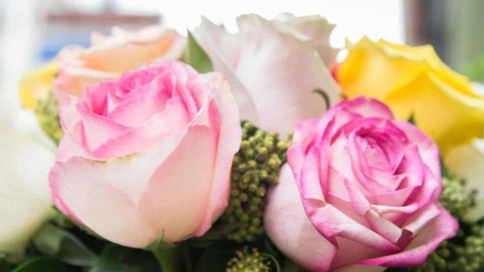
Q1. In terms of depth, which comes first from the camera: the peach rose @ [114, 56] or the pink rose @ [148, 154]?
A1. the pink rose

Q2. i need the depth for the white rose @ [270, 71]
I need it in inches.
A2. around 9.4 inches

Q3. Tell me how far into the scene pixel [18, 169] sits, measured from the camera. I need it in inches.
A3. around 9.6 inches

